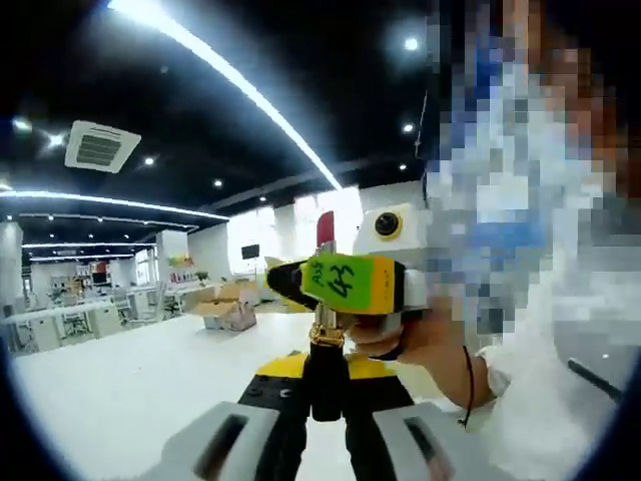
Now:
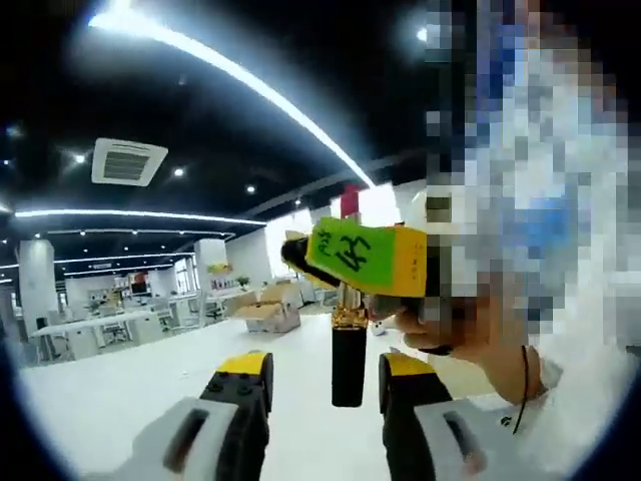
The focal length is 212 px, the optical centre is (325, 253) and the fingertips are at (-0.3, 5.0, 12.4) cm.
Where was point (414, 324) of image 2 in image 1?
[372, 335]
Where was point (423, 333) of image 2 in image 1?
[376, 342]
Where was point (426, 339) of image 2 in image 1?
[378, 346]
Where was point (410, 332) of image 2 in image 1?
[364, 342]
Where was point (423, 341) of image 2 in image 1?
[375, 348]
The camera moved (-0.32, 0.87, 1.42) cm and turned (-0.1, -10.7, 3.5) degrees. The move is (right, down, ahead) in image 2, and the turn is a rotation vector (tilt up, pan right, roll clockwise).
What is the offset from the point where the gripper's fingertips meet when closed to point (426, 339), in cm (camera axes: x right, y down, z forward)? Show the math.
In image 1: (378, 346)
Lens distortion: too large to triangulate
Depth ~ 15.5 cm
Right of the camera ~ 8.6 cm
Down from the camera ~ 7.3 cm
From the fingertips = (right, down, depth) - fingertips = (8.6, 7.3, 15.5) - (-0.3, 5.0, 12.4) = (8.9, 2.3, 3.1) cm
Between the fingers? no
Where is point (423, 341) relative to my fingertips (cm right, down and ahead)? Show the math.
In image 1: (375, 348)
Lens distortion: too large to triangulate
Depth ~ 15.7 cm
Right of the camera ~ 8.4 cm
Down from the camera ~ 7.6 cm
From the fingertips = (right, down, depth) - fingertips = (8.4, 7.6, 15.7) - (-0.3, 5.0, 12.4) = (8.7, 2.6, 3.3) cm
Between the fingers? no
